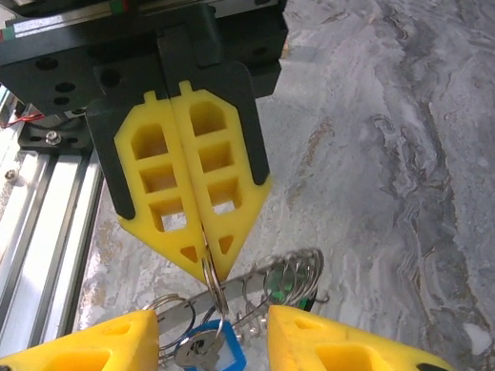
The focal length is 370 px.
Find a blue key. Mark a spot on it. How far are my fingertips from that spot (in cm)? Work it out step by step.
Where the fingertips would meet: at (213, 326), depth ~ 9.3 cm
Blue key: at (213, 359), depth ~ 12.9 cm
Forward = object depth - fingertip depth = 12.9 - 9.3 = 3.6 cm
Right of the fingertips ~ 0.0 cm
Down from the fingertips ~ 2.5 cm
Distance = sqrt(forward**2 + right**2 + down**2) = sqrt(3.6**2 + 0.0**2 + 2.5**2) = 4.4 cm
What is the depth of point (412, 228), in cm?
31.6
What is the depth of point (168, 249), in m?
0.120
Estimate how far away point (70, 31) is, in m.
0.116
